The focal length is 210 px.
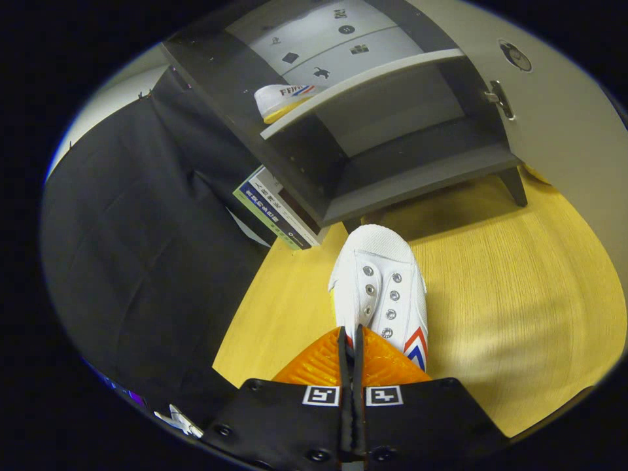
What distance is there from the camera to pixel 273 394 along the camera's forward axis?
61mm

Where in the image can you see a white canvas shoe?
(382, 281)

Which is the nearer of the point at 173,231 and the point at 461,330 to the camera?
the point at 461,330

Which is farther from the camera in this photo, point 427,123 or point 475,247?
point 427,123

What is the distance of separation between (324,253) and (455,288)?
0.32 m

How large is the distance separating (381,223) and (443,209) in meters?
0.15

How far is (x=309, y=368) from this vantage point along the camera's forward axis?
0.294ft

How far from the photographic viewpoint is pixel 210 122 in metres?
0.65

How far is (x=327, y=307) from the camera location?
38.9cm

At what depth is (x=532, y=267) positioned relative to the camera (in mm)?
177

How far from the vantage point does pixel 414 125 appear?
1.485 ft

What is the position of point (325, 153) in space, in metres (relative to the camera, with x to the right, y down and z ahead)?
(0.021, -0.235, 0.501)

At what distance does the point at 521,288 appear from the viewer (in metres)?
0.18

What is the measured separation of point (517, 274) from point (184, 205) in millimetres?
1009

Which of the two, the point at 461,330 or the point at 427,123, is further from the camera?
the point at 427,123

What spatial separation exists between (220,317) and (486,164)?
916 mm

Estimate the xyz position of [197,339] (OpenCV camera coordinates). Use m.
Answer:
(-0.456, 0.417, 0.615)

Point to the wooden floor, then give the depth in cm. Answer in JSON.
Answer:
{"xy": [519, 288], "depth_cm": 17.8}

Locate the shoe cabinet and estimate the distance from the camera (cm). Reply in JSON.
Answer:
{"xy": [297, 163], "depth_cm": 40.6}

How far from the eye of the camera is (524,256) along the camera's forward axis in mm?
197
